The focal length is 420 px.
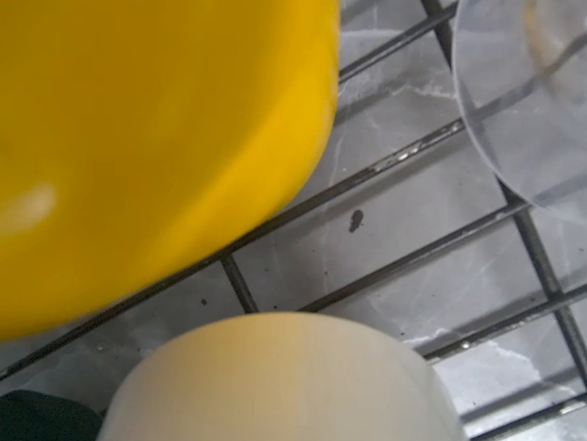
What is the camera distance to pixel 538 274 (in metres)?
0.13

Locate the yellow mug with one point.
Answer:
(39, 121)

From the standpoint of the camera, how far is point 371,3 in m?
0.14

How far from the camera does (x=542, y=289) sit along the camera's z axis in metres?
0.13

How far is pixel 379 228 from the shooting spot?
141mm

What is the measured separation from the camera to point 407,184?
0.458 ft

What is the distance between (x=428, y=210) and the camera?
0.454 ft

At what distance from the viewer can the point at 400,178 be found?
14.0cm

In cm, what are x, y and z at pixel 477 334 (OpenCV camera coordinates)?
(6.0, 3.5, 13.4)

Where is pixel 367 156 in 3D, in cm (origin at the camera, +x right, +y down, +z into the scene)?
(2.4, -1.8, 14.2)

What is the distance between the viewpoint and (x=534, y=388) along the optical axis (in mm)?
132

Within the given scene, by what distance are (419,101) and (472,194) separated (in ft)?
0.11
